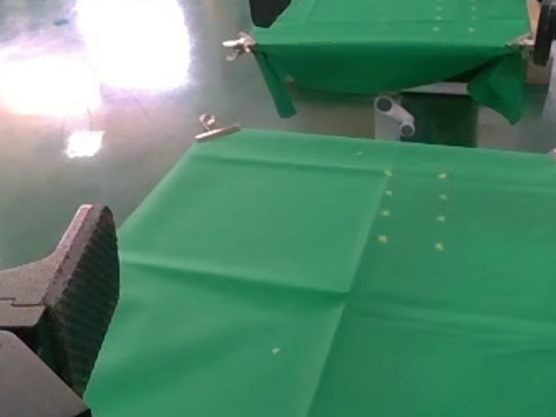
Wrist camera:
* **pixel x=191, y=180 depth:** 1.028m
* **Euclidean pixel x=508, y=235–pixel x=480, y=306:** 0.145m
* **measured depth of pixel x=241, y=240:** 0.914m
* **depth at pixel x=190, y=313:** 0.807m
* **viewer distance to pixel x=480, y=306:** 0.808m
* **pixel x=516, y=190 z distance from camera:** 0.996m
